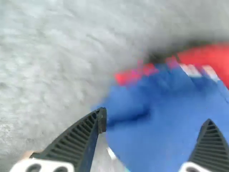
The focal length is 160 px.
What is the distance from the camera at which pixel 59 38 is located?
20.9cm

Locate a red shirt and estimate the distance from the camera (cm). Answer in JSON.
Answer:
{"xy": [204, 57], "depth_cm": 20.2}

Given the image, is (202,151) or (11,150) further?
(11,150)

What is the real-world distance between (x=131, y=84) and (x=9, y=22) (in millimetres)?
173

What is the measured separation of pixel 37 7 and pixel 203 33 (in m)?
0.218

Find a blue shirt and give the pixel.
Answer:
[168,118]

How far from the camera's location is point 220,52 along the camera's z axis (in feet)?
0.640

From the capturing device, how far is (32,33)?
0.205 metres

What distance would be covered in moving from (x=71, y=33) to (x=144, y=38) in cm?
9.5

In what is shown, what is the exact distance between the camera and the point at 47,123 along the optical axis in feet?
0.774

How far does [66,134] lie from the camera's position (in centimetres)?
9.6

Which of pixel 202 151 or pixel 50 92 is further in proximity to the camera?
pixel 50 92

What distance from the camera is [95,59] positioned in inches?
8.60

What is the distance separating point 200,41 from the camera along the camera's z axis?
0.222 meters

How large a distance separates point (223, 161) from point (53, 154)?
0.083 m

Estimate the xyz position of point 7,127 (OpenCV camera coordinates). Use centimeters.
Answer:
(-16.0, 5.9, 23.3)

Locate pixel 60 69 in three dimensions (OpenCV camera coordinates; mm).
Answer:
(-77, -22, 219)

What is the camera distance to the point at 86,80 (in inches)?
8.83
